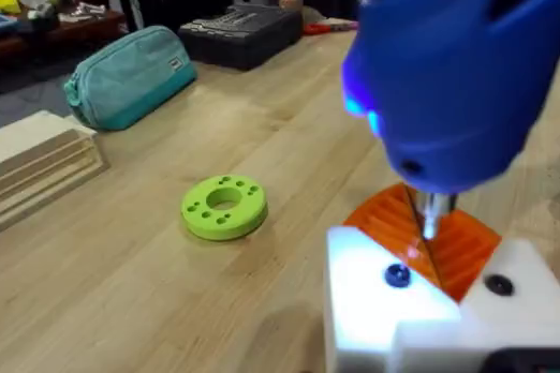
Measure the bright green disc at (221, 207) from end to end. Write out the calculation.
Real size: about 8.8 cm
Edge pixels: (181, 207), (266, 207)
Apparent size = 266 - 181 = 85 px
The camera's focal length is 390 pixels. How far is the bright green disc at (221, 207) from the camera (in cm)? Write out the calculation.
Depth = focal length * real size / apparent size = 390 * 8.8 / 85 = 40.4 cm
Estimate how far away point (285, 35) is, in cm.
82.4
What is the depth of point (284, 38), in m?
0.821
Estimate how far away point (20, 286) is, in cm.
35.3
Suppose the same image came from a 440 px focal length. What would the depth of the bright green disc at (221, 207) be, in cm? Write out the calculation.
Depth = focal length * real size / apparent size = 440 * 8.8 / 85 = 45.6 cm
